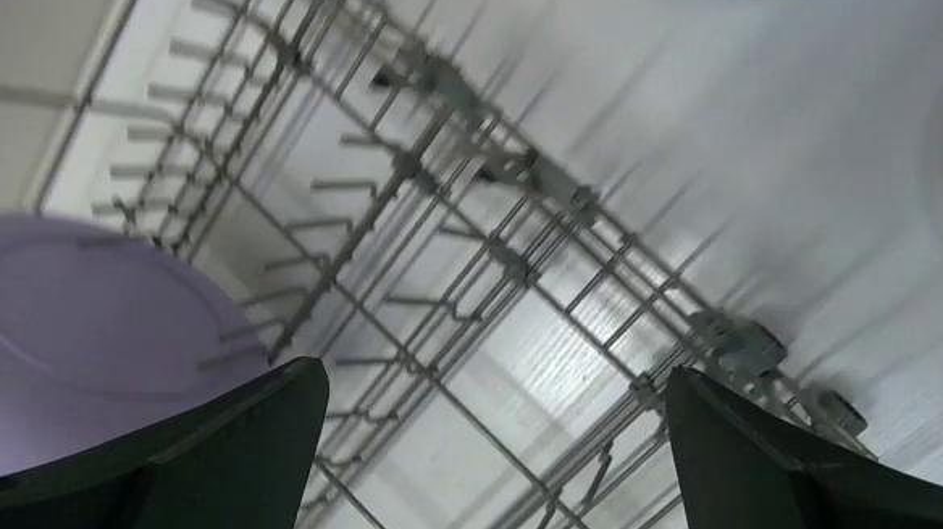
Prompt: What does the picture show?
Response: A close view of a grey wire dish rack with a smooth purple item at the left and two dark gripper fingers at the bottom.

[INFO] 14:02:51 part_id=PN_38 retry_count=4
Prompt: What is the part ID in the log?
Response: The part ID is PN_38.

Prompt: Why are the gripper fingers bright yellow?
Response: They aren't yellow; the gripper fingers are black.

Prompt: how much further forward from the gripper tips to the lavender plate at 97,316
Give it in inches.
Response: 4.4 inches

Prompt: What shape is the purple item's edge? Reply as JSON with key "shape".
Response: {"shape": "curved"}

